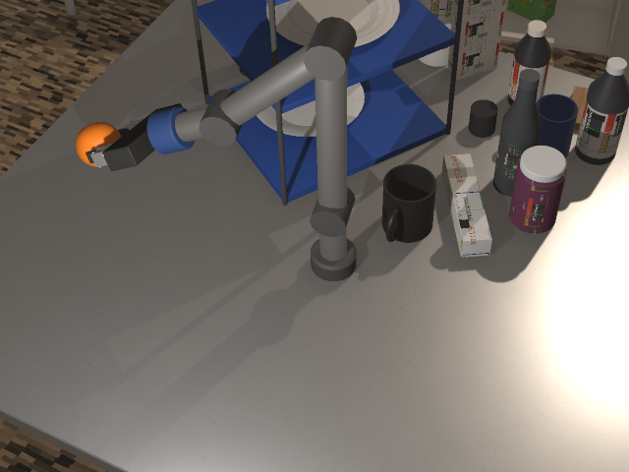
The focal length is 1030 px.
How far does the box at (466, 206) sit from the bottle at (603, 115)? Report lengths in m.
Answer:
0.27 m
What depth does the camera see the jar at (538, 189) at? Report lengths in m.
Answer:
1.55 m
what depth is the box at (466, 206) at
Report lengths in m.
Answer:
1.62 m
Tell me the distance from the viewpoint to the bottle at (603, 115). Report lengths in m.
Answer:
1.65 m
